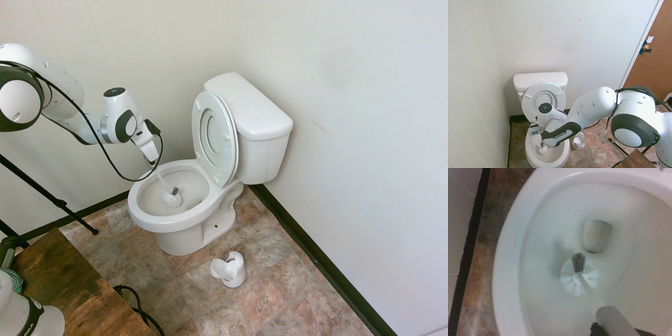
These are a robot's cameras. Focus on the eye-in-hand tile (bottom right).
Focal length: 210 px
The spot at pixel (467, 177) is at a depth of 59.9 centimeters.
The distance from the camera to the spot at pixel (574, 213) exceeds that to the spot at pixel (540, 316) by 11.6 centimeters.
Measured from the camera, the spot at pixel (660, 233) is 42.5 centimeters away.
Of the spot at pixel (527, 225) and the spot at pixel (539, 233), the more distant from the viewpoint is the spot at pixel (539, 233).
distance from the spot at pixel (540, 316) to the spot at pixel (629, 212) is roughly 30.3 centimeters
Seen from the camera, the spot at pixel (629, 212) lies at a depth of 49.2 centimeters.
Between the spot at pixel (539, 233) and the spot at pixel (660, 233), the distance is 24.0 centimeters.
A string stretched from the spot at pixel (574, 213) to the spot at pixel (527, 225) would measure 19.2 centimeters.
